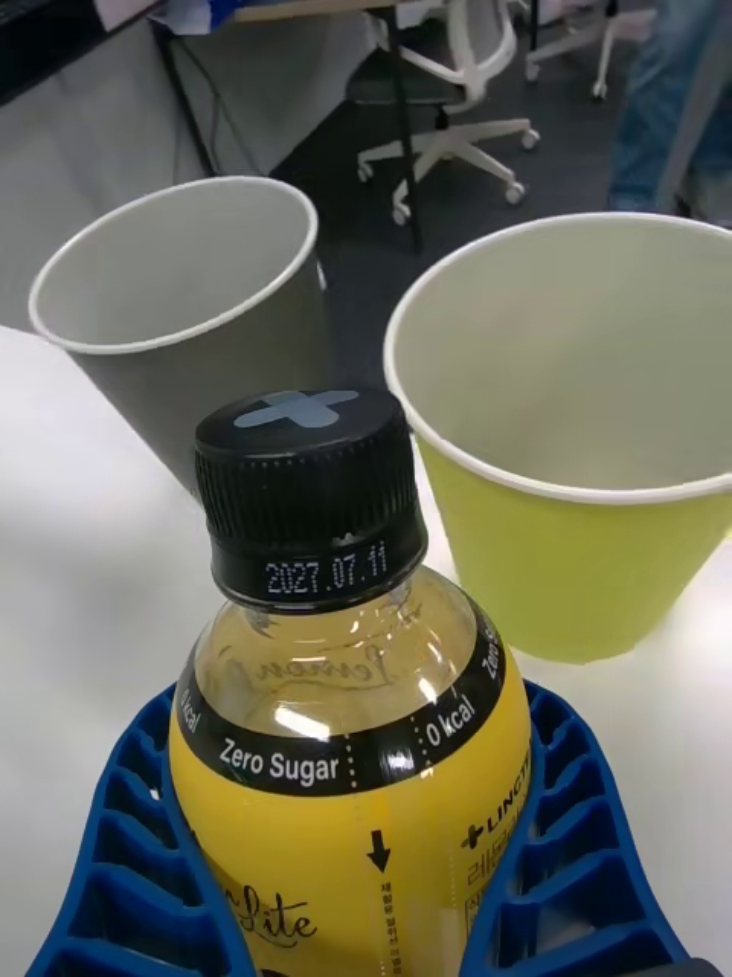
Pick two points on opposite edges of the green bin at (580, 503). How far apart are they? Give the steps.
True size ≈ 28.4 cm
Edge pixels: (557, 217), (557, 661)
Size in pixels = 661 − 217 = 444 px
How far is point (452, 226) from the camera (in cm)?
211.2
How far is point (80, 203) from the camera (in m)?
1.828
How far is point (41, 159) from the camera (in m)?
1.689
